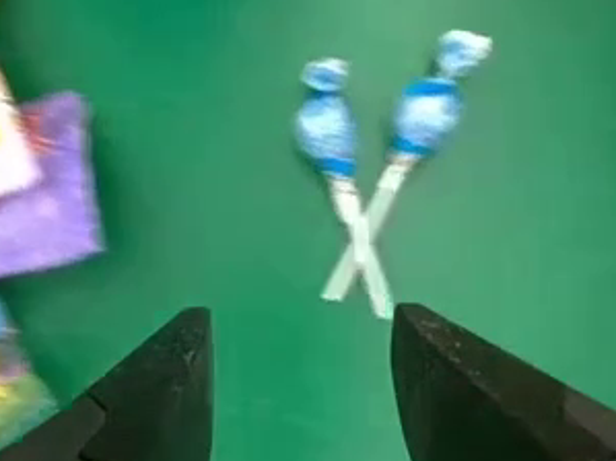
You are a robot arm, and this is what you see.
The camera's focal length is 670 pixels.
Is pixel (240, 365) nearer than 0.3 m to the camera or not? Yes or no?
Yes
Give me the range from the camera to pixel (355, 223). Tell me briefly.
0.231 m from the camera.
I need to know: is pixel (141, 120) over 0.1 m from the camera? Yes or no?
Yes
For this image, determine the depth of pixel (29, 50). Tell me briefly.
It's 0.235 m away.
